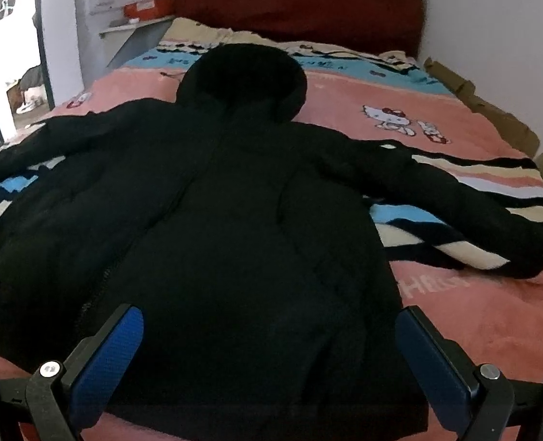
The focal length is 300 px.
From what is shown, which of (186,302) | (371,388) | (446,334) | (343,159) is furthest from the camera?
(343,159)

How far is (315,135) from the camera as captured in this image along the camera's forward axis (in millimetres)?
541

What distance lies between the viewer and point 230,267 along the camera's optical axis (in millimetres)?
237

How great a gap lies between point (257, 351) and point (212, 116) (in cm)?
51.5

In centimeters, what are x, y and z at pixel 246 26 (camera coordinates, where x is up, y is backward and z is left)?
(112.4, -145.8, 14.1)

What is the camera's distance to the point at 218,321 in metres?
0.186

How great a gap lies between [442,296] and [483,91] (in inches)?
43.51

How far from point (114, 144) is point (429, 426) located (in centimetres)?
59.4

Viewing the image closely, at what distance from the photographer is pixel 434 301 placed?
267 mm

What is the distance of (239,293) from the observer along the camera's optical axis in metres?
0.208

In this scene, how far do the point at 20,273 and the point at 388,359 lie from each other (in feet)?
1.000

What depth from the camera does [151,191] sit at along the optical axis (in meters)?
0.363

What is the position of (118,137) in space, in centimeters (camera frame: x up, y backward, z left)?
(15.3, -48.0, 28.0)

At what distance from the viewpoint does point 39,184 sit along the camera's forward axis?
1.166 feet

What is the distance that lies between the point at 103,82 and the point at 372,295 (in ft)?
3.714

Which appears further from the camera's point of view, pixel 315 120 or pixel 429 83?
pixel 429 83

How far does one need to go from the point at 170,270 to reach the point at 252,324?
8.2cm

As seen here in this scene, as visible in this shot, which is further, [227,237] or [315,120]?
[315,120]

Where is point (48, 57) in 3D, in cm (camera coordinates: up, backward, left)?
(86.6, -106.7, 117.7)

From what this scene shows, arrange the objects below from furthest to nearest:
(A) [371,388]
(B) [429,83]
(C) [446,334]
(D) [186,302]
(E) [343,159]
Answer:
1. (B) [429,83]
2. (E) [343,159]
3. (C) [446,334]
4. (D) [186,302]
5. (A) [371,388]

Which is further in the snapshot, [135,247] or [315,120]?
[315,120]

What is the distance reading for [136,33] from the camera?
130.9 cm

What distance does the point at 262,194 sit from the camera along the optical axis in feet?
1.263
